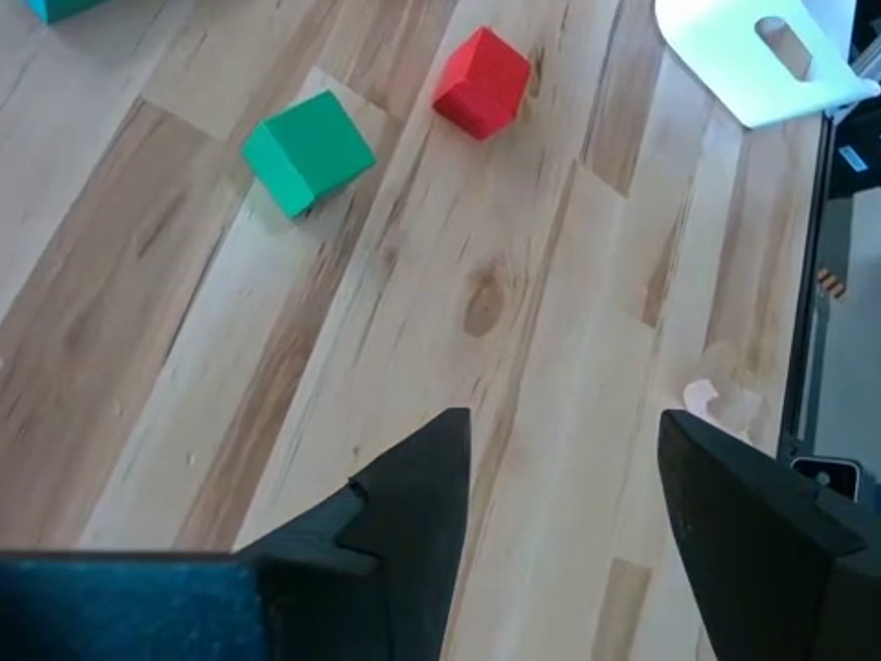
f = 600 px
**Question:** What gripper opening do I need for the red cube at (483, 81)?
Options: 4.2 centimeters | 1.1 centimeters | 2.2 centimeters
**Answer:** 4.2 centimeters

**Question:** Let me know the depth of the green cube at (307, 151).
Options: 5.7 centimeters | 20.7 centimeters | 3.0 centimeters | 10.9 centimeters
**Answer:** 20.7 centimeters

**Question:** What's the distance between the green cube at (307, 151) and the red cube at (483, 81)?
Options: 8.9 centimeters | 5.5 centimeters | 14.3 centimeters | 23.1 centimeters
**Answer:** 8.9 centimeters

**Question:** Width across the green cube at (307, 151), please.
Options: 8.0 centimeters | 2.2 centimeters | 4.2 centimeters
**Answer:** 4.2 centimeters

